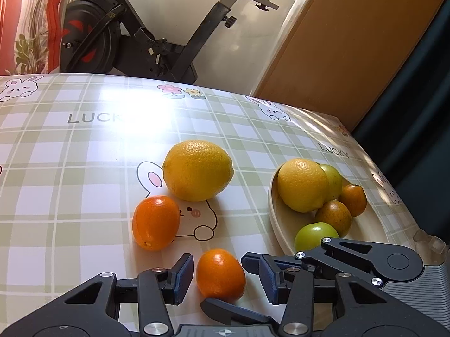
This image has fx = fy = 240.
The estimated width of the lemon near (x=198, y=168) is 6.1 cm.
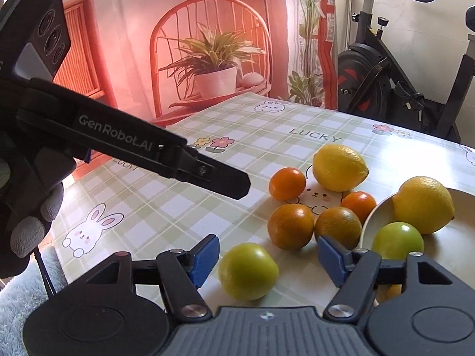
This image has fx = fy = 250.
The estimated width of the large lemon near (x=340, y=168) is 5.9 cm.
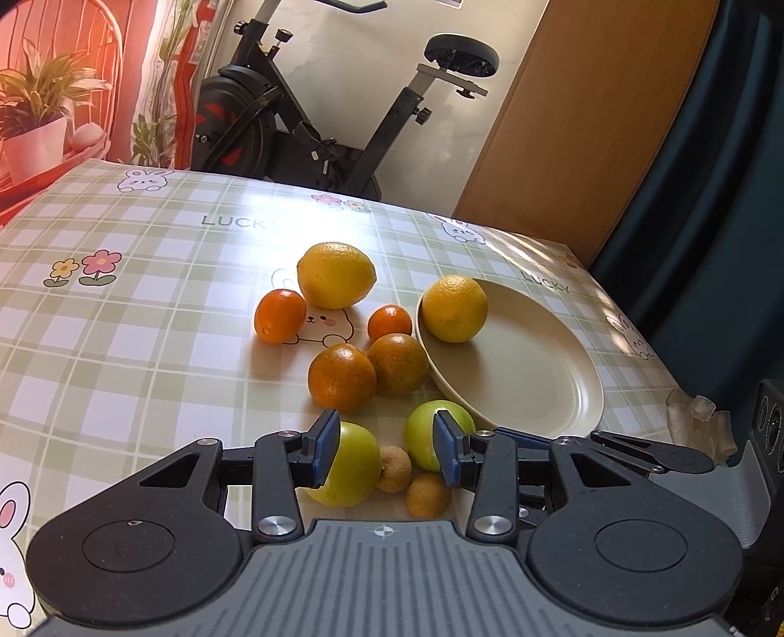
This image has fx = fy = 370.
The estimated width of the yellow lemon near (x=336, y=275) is 6.2 cm.
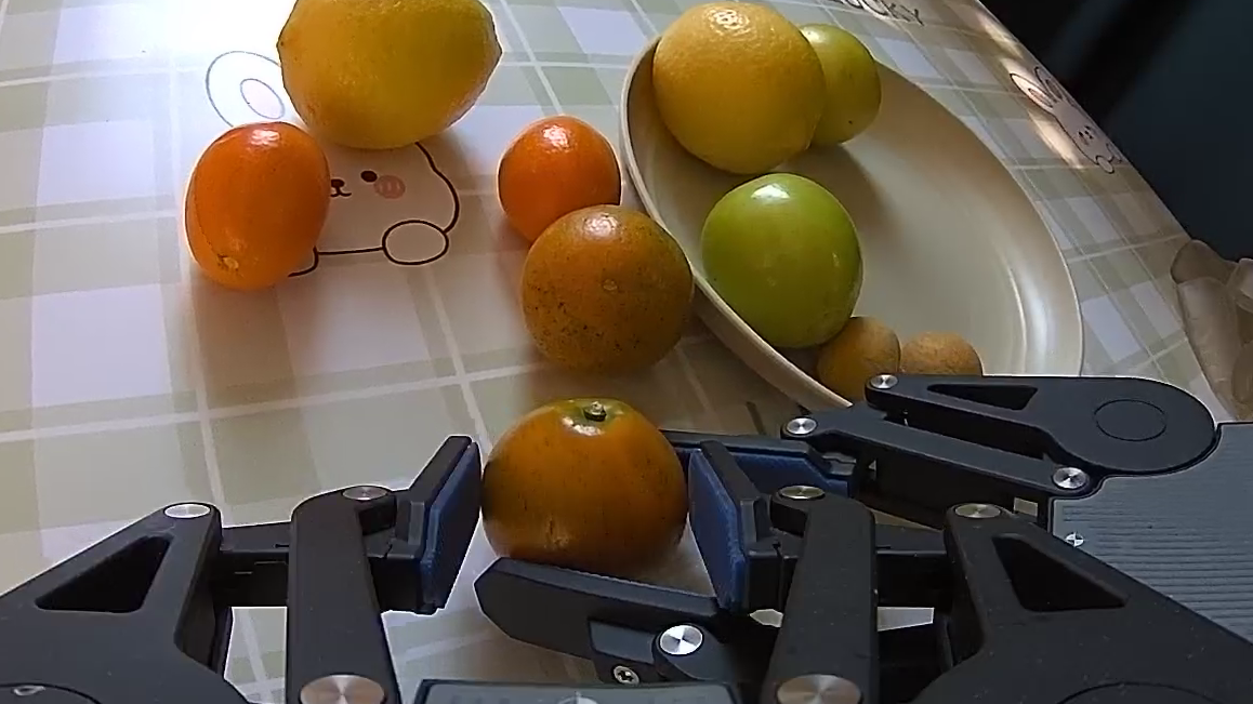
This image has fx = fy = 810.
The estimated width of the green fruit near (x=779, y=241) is 4.8 cm.
